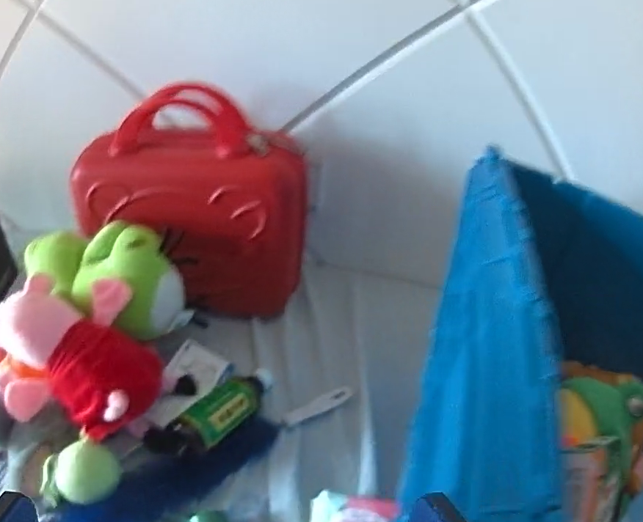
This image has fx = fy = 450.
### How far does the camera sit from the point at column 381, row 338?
619 millimetres

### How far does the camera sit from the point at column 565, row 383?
355 millimetres

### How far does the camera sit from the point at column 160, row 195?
503 millimetres

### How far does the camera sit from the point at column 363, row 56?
556 millimetres

